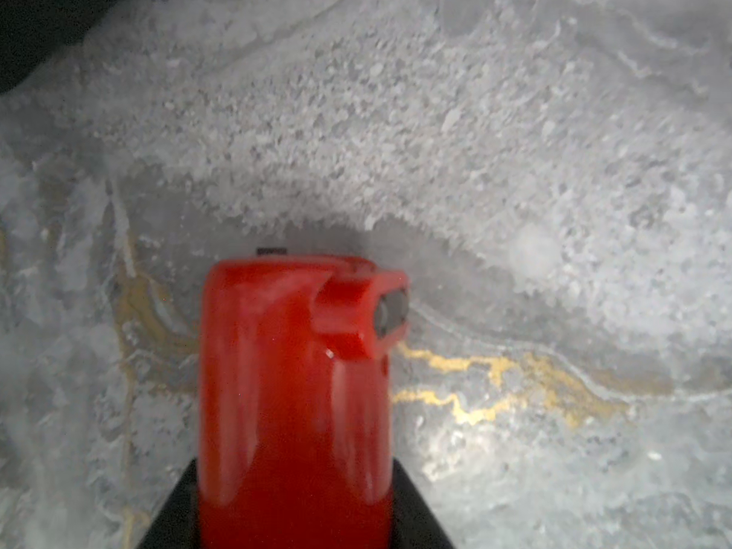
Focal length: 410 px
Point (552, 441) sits 0.106 metres from the camera.
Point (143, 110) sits 0.084 metres from the camera.
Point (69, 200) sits 0.083 metres from the camera.
